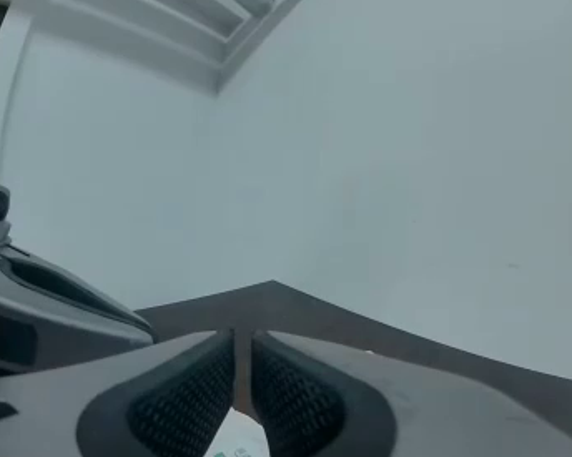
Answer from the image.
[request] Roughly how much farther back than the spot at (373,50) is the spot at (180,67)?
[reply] about 29.6 cm
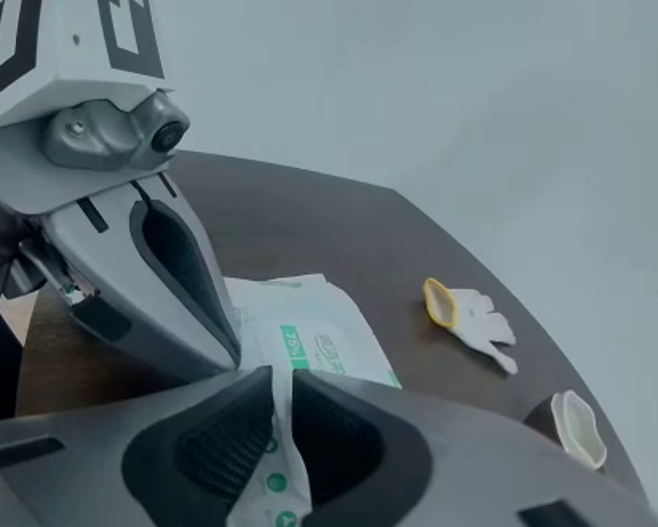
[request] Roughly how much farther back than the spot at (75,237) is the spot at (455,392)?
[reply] about 17.5 cm
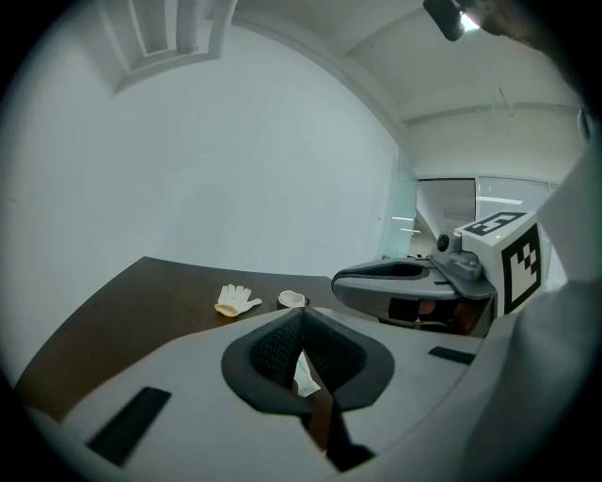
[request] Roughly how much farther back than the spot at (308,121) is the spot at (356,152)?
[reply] about 33.8 cm
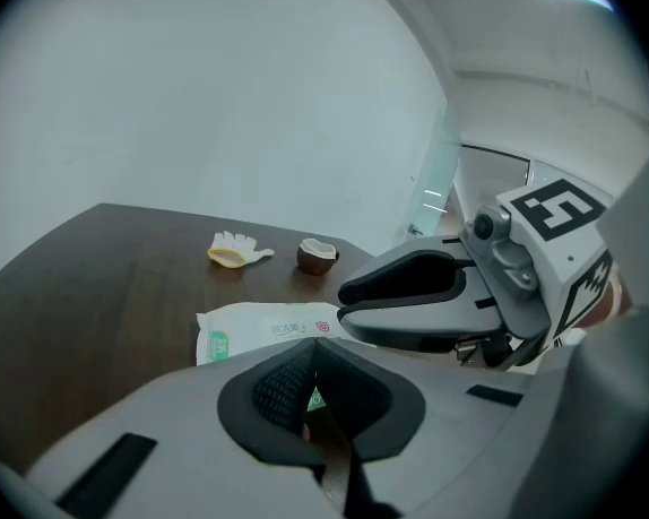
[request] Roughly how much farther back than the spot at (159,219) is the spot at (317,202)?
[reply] about 52.6 cm
